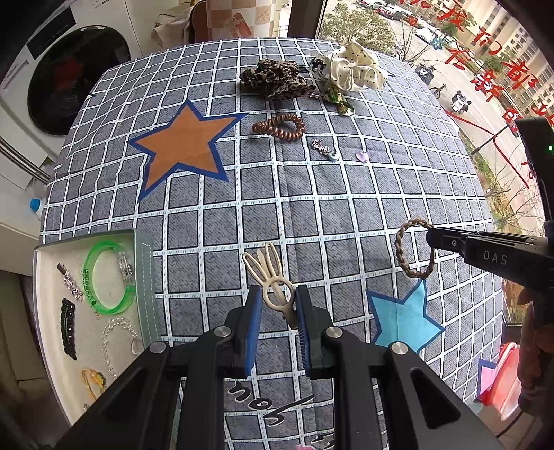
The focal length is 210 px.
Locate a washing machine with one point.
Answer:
(69, 76)

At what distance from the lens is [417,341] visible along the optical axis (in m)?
0.191

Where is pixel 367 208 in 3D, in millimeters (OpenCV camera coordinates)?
(98, -31, 222)

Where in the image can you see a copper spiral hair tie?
[278, 126]

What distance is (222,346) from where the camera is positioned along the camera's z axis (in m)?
0.069

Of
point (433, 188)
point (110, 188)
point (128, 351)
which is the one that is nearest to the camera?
point (128, 351)

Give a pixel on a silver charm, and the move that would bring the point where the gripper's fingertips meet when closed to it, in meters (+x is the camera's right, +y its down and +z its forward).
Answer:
(325, 149), offset (0.055, -0.138, 0.104)

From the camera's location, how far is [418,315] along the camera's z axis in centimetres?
19.9

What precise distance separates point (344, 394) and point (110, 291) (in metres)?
0.237

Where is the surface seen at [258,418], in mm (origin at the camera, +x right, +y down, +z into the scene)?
(-21, 186, 159)

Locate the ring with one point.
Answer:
[403,249]

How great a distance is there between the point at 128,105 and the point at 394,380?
1.412 feet

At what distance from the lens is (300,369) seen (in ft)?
0.577

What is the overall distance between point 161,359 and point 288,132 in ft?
0.781

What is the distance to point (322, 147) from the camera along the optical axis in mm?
233

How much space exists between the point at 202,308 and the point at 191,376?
14.3cm

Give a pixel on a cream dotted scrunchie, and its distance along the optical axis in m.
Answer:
(353, 71), 0.213 m

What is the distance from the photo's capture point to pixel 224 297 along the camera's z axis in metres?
0.188

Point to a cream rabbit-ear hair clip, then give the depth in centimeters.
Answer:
(268, 273), 13.0 centimeters

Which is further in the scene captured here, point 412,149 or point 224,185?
point 412,149

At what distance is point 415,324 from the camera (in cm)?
19.6

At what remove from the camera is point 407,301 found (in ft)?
0.662
